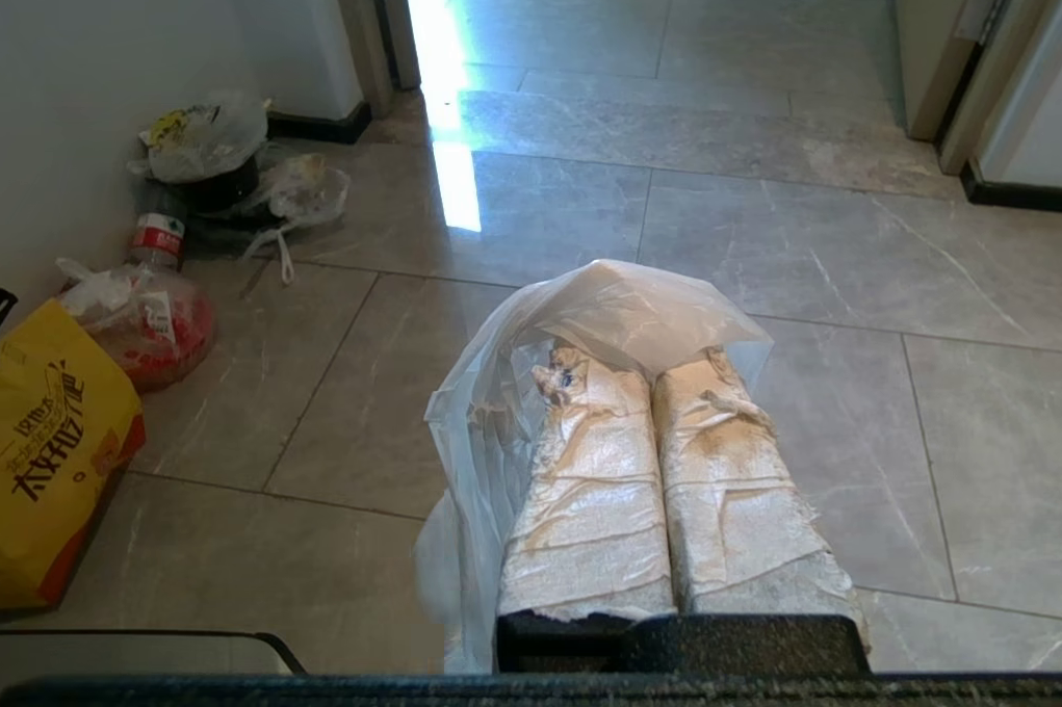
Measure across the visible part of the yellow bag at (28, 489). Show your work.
Real span: about 30.7 cm
Opposite edges: (28, 317), (28, 606)
Span in the image = 606 - 317 = 289 px
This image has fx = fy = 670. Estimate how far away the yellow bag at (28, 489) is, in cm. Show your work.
Depth = focal length * real span / span in the image = 670 * 30.7 / 289 = 71.2 cm
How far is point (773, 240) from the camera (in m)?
1.162
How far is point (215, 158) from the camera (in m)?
0.979
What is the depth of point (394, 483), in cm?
83.8
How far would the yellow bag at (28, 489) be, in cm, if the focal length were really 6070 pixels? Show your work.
Depth = focal length * real span / span in the image = 6070 * 30.7 / 289 = 644.8 cm
